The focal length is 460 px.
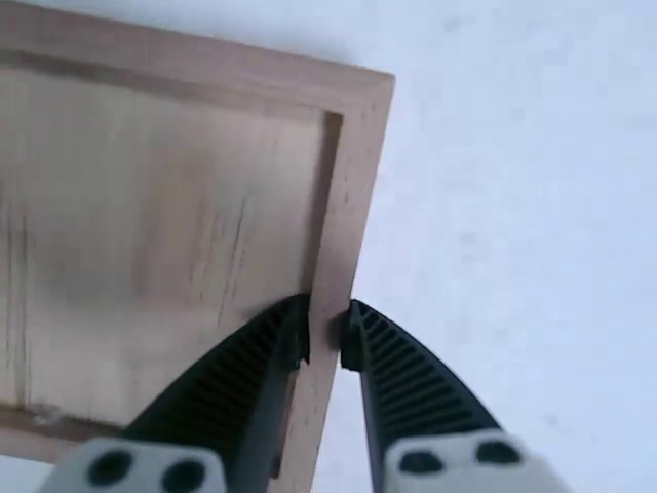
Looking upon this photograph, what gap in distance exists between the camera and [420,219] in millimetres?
146

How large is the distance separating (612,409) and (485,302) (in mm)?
66

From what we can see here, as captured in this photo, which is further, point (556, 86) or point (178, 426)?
point (556, 86)

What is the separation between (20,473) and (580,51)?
0.231 meters

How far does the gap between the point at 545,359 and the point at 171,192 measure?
134mm

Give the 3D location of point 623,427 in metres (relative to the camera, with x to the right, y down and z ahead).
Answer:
(0.111, 0.069, 0.172)

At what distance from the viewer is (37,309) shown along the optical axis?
0.140 metres

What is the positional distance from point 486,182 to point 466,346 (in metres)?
0.057

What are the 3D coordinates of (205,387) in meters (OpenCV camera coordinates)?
(-0.023, 0.030, 0.094)

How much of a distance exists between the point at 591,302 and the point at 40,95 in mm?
175

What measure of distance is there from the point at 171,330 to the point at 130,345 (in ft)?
0.046

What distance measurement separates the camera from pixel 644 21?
132mm

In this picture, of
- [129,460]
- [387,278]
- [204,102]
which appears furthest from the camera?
[387,278]

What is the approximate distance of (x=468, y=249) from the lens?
150 mm

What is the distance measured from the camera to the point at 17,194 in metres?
0.130

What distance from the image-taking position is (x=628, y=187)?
5.78 inches

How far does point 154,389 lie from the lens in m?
0.146

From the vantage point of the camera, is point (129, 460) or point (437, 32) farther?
point (437, 32)

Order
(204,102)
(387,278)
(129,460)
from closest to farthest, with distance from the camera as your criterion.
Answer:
(129,460) → (204,102) → (387,278)

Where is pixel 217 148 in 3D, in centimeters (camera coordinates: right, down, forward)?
(-2.8, -2.5, 12.6)

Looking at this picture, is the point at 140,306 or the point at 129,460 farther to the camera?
the point at 140,306

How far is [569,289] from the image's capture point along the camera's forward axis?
153 millimetres

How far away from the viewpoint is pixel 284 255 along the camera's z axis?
5.29 inches
